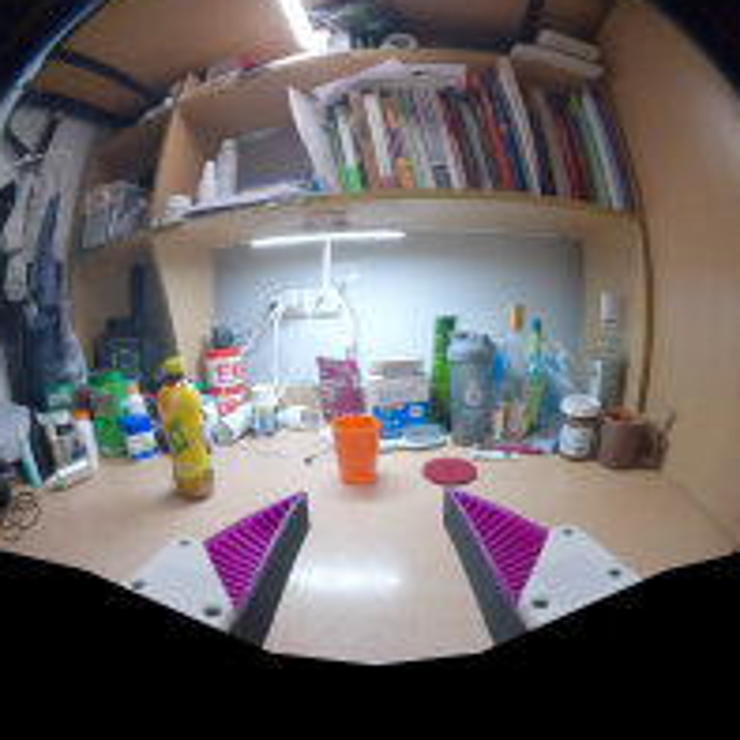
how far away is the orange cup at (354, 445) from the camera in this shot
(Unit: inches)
around 18.9 in

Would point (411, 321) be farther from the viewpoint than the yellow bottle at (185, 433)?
yes

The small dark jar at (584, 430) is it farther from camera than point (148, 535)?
yes

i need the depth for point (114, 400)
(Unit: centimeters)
around 50.4 cm

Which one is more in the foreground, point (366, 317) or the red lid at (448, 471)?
the red lid at (448, 471)

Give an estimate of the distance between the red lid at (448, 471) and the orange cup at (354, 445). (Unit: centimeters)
around 16.6 cm

